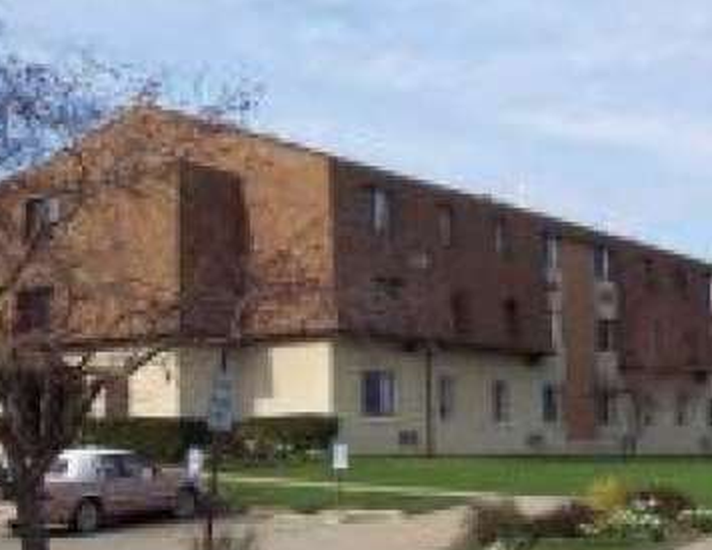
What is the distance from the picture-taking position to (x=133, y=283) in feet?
60.9

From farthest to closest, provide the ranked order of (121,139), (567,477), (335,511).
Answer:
(567,477) → (335,511) → (121,139)

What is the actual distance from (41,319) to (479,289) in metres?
48.2

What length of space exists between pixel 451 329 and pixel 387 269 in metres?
5.45

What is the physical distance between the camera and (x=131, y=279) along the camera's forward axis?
61.0 feet

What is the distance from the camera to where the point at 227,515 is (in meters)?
39.7

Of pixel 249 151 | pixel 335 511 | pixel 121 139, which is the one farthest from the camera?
pixel 335 511

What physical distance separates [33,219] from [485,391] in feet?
164

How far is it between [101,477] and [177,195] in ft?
60.8

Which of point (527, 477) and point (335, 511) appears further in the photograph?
point (527, 477)

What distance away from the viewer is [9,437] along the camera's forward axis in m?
18.5

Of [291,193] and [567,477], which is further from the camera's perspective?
[291,193]

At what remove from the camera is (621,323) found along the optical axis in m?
77.2

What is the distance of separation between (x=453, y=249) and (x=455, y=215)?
3.82 ft

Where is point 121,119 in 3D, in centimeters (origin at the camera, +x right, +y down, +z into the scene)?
(-198, -131, 1832)

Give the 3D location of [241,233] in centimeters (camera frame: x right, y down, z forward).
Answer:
(-152, -56, 2875)

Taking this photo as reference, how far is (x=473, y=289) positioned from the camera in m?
65.9

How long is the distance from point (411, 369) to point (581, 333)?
13.2 metres

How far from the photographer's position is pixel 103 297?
18558 millimetres

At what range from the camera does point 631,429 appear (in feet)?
258

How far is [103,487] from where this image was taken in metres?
38.8

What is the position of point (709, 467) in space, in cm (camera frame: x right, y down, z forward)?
(961, 523, 5819)

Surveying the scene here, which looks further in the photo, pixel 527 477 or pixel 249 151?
pixel 527 477
